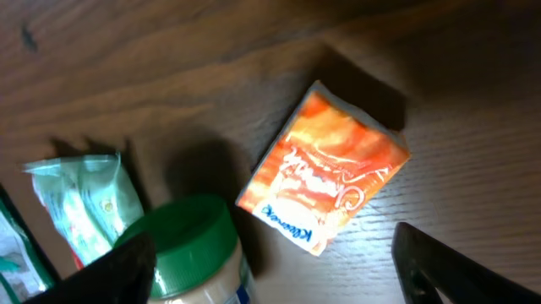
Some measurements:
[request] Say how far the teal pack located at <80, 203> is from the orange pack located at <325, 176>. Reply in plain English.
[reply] I'd say 0.168 m.
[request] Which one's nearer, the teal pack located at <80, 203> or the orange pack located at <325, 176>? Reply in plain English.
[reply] The nearer one is the orange pack.
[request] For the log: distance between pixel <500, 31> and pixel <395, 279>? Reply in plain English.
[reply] roughly 0.141 m
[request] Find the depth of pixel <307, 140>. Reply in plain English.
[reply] It's roughly 0.120 m from the lens.
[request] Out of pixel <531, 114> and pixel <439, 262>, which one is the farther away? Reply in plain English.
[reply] Pixel <531, 114> is further.
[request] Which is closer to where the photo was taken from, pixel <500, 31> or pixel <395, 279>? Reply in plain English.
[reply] The nearer one is pixel <500, 31>.
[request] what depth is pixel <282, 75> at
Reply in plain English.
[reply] It's 0.142 m away.
